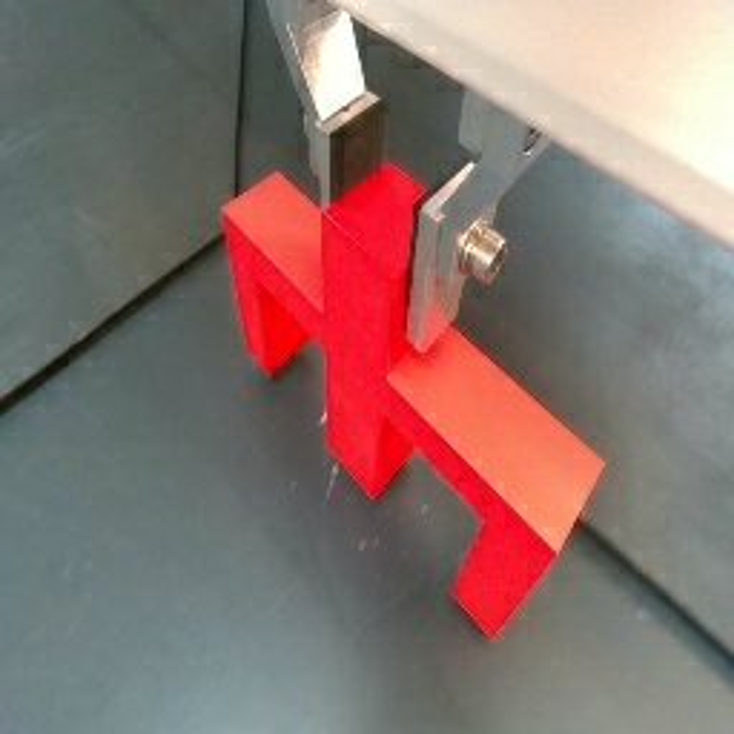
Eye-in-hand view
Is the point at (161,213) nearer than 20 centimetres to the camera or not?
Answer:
No
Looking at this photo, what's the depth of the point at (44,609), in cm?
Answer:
Around 18.1 centimetres.
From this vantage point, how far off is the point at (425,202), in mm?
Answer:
About 113 millimetres from the camera.
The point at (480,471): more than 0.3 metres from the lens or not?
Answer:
No
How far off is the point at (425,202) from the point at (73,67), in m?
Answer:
~0.230 metres
